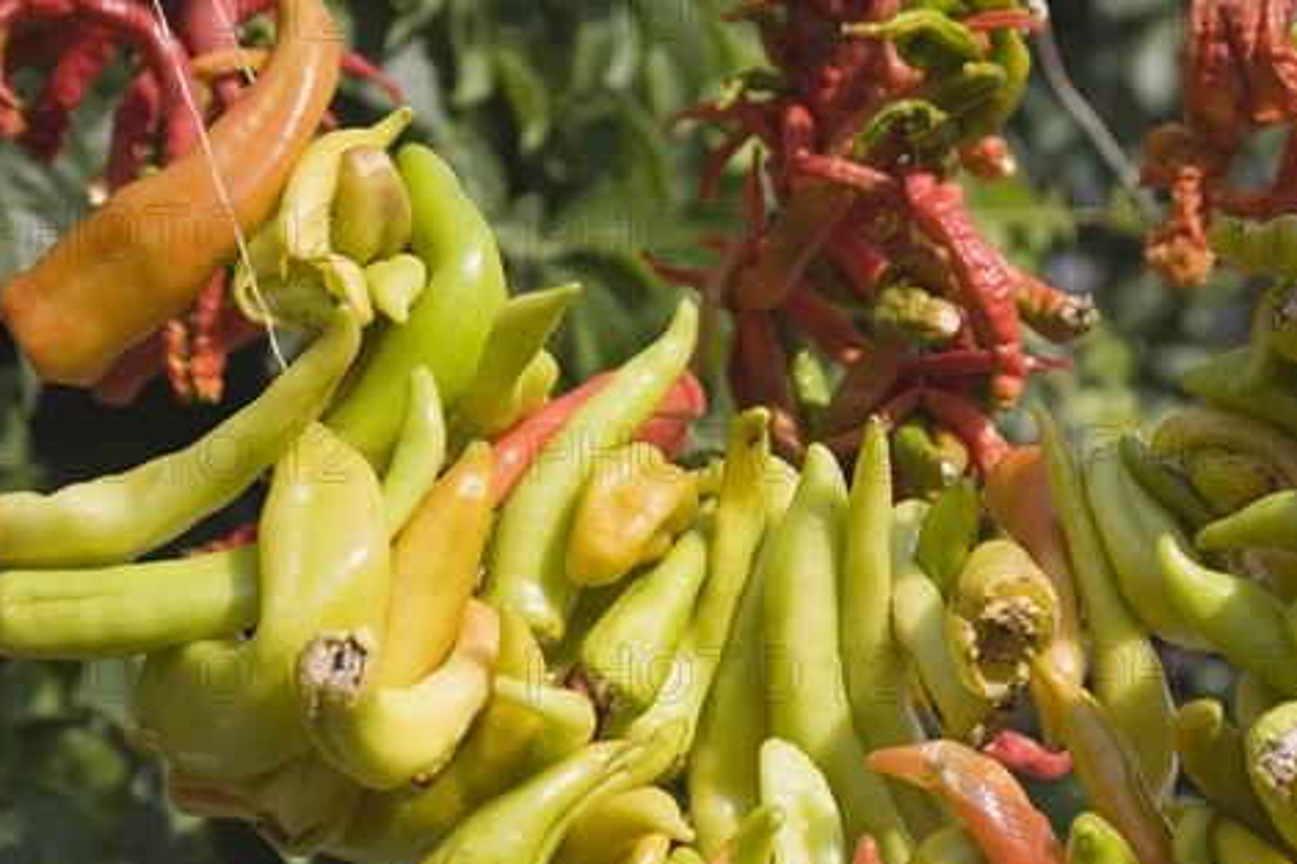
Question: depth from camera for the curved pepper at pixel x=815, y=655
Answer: 36.3 inches

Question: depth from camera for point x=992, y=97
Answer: 43.2 inches

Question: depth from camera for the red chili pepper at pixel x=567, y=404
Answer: 37.7 inches

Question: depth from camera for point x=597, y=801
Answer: 34.4 inches

